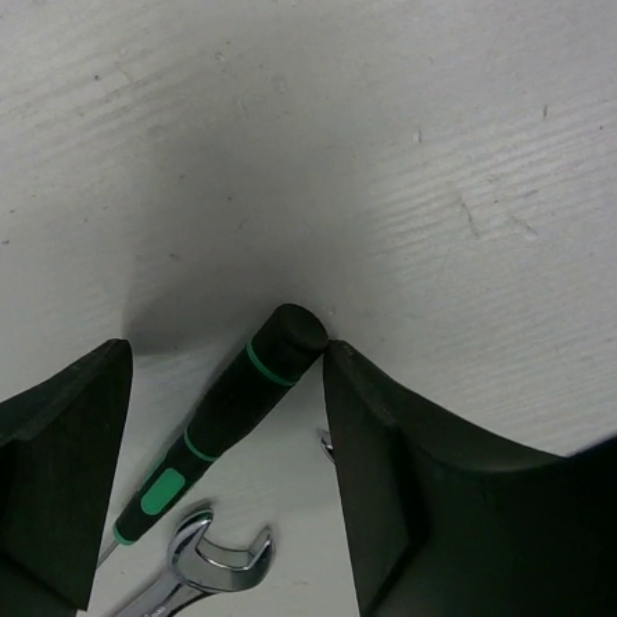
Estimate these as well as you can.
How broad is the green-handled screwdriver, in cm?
1.5
